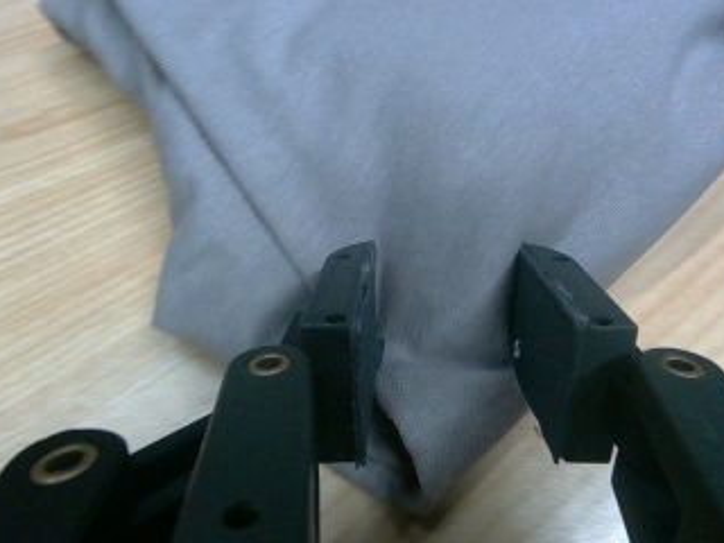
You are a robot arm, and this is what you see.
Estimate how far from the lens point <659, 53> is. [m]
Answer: ~0.119 m
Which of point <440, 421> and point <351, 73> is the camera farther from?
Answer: Point <351, 73>
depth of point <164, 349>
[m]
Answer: ~0.114 m
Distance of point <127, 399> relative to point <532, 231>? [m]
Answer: ~0.094 m
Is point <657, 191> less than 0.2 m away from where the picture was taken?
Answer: Yes
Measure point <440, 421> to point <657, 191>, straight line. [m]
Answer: ~0.069 m
